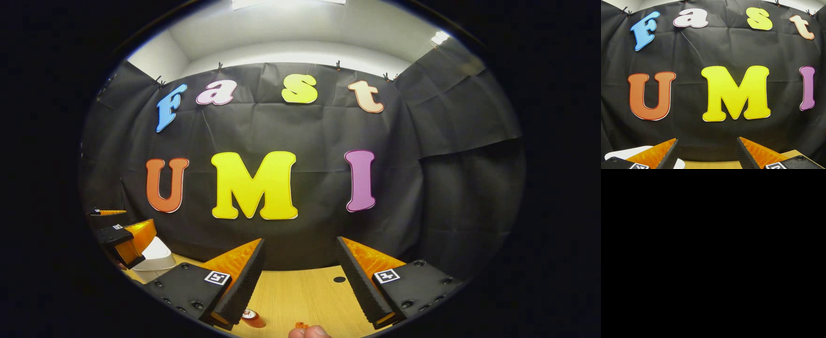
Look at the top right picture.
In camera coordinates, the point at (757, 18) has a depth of 0.641 m.
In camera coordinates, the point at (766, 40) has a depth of 0.614 m.
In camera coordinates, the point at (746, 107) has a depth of 0.544 m.
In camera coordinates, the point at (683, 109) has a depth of 0.554 m.
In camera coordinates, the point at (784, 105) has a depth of 0.531 m.
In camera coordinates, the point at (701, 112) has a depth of 0.549 m.
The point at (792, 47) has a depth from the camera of 0.584 m.
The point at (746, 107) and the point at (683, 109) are 0.307 m apart.
